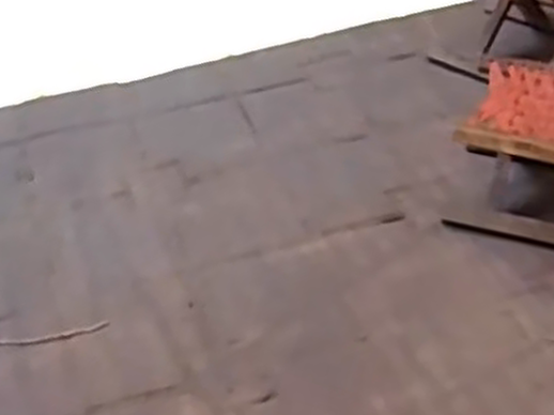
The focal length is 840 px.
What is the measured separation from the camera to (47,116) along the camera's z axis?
160.4 centimetres

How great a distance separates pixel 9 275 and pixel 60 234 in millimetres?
113

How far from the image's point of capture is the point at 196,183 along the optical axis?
143.5cm

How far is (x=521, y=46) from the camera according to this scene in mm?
1886

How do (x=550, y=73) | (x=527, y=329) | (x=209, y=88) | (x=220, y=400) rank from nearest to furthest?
(x=220, y=400) < (x=527, y=329) < (x=550, y=73) < (x=209, y=88)

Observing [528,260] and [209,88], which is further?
[209,88]

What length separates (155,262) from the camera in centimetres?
128.2

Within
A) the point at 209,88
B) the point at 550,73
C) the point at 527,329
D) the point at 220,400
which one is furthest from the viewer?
the point at 209,88

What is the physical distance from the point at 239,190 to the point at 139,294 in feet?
0.850

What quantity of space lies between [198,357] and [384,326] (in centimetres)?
26.5

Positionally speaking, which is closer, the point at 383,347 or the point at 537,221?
the point at 383,347

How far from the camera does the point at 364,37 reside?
189.3cm

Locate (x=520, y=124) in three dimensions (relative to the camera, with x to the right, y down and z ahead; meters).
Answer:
(0.355, -0.122, 1.279)

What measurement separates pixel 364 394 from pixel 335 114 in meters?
0.737

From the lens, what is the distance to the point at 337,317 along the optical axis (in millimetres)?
1208

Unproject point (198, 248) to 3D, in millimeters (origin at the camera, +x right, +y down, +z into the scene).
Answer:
(-121, 64, 1295)

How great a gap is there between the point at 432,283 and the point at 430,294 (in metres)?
0.020

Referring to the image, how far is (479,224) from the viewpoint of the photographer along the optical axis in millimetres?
1367

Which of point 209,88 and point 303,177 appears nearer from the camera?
point 303,177

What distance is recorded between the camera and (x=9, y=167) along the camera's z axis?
1.469 m

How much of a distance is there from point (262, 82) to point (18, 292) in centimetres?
71.0

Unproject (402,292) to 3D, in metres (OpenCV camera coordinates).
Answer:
(0.181, 0.123, 1.250)

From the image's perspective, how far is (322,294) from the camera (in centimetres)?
123.0
